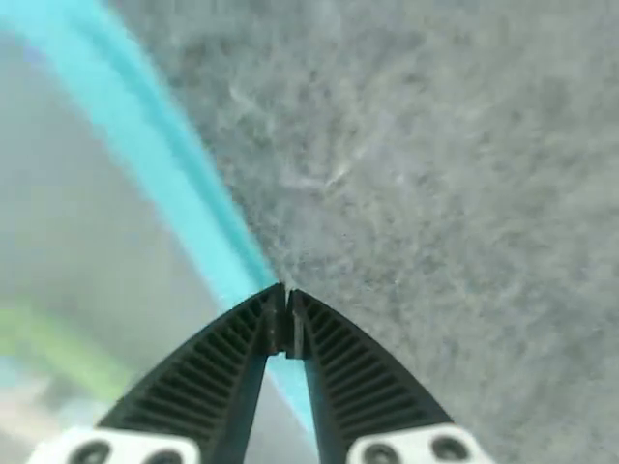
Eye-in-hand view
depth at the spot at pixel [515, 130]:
12.6 cm.
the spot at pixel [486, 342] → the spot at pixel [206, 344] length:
9.5 cm.
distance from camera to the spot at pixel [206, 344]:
10.0 cm.
